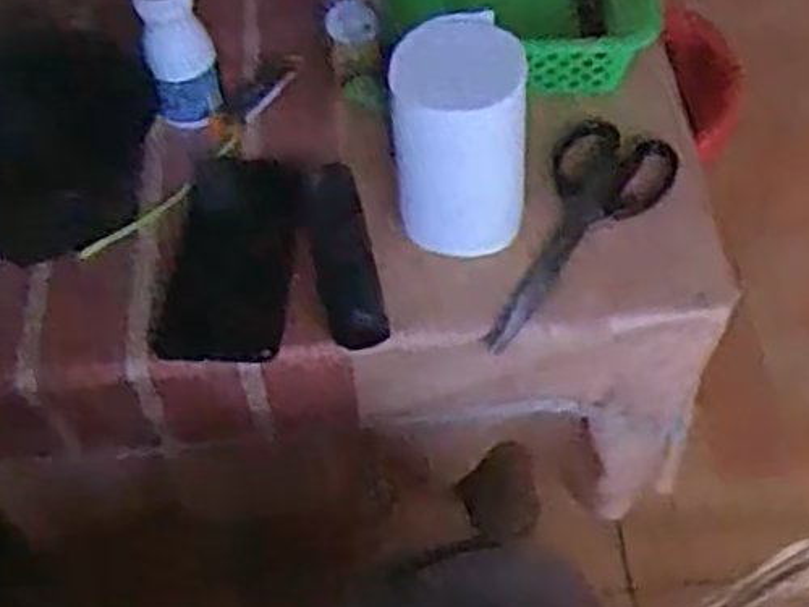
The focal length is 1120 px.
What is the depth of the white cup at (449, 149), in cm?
68.5
